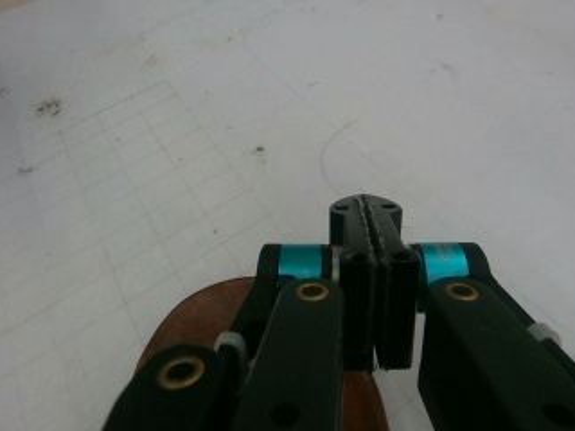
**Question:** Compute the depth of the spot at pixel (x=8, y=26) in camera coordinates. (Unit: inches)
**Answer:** 13.8 inches.

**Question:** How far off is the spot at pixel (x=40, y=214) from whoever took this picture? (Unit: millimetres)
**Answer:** 213 millimetres.

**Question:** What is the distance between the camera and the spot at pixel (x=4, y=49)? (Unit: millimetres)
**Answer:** 327 millimetres.

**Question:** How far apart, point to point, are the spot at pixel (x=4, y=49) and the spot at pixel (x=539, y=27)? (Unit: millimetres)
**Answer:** 391 millimetres.

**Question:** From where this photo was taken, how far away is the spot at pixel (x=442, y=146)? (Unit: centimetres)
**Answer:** 18.8 centimetres.

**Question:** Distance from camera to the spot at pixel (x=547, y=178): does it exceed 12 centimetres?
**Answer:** Yep.

